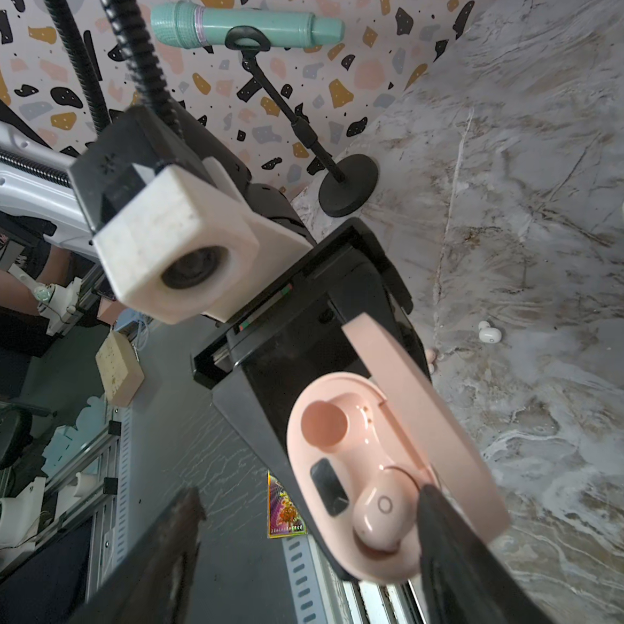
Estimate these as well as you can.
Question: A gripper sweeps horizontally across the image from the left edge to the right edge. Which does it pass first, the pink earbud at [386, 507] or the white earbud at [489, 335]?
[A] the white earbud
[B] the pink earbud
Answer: B

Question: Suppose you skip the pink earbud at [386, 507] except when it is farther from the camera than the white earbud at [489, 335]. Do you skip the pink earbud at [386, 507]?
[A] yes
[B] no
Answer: A

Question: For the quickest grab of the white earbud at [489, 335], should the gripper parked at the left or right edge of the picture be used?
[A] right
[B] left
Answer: A

